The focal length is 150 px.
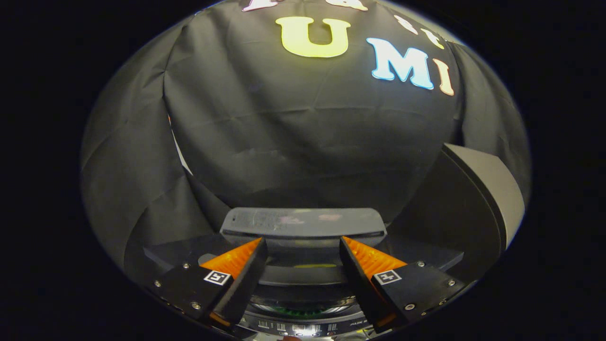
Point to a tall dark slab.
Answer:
[478,189]

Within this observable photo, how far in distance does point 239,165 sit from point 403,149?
0.804 meters

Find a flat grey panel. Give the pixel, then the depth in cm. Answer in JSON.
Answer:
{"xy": [303, 221], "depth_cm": 30.9}

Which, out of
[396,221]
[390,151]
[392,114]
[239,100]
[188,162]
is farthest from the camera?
[390,151]

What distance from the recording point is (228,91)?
1.402 feet

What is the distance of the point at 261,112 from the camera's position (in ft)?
1.697

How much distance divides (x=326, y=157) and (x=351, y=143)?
0.132 metres

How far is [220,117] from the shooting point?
46.8cm

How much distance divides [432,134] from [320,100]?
67.4 centimetres

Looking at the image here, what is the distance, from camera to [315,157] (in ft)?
2.206

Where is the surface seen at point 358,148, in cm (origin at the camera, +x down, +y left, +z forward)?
(-14.9, -23.3, 67.4)

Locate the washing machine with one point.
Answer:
(426, 258)

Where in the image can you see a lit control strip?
(303, 327)

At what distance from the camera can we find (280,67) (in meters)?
0.432

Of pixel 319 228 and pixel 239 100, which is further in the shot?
pixel 239 100

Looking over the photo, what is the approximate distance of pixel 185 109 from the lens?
0.375m

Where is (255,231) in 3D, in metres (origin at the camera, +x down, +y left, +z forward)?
(0.128, 0.104, 0.286)

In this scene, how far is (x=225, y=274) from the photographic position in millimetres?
66

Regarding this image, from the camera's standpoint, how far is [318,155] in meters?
0.670

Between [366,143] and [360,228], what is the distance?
50.2cm

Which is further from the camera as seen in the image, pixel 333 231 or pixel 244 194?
pixel 244 194
